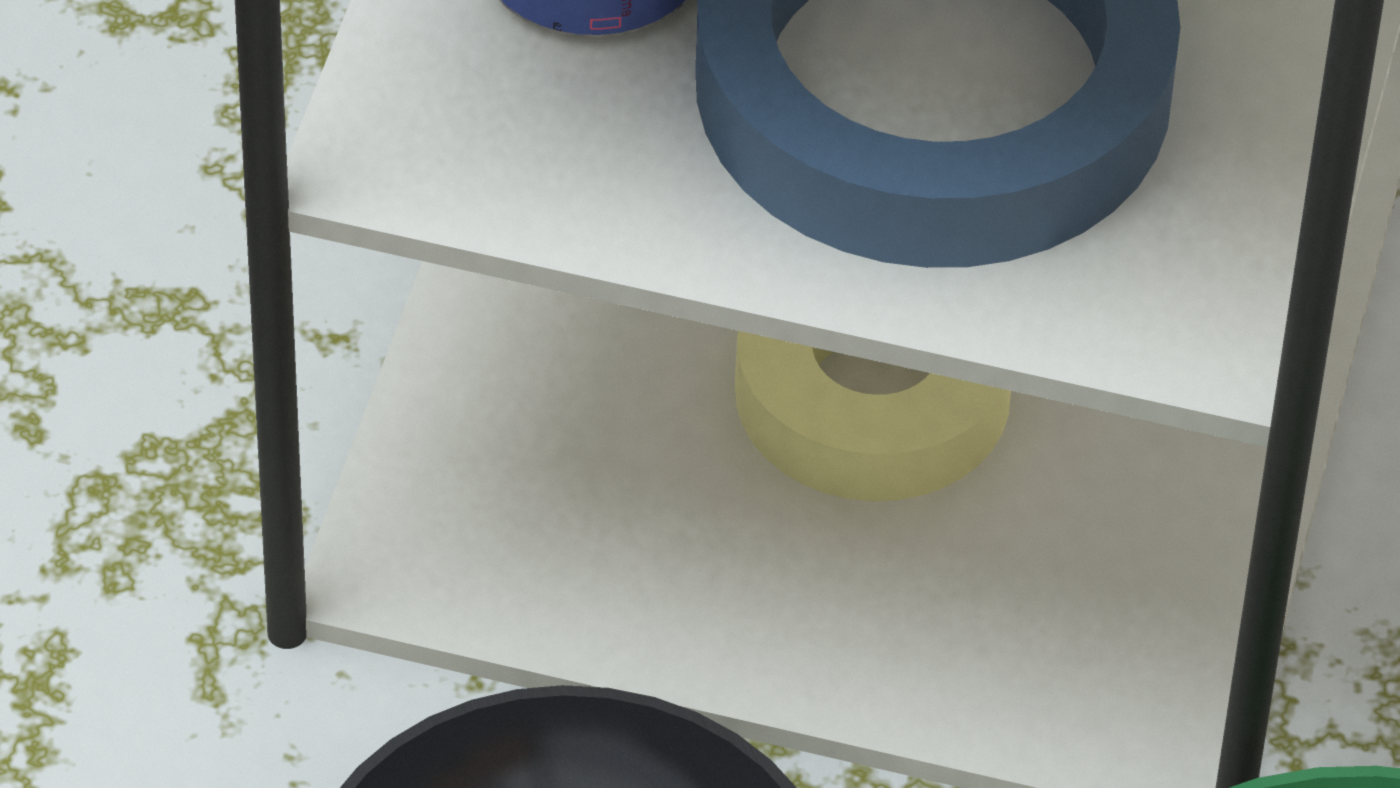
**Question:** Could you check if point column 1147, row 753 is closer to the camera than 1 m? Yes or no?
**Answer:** No

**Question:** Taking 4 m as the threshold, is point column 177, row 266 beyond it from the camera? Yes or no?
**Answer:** No

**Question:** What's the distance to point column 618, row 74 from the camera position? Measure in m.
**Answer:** I'd say 1.44 m.

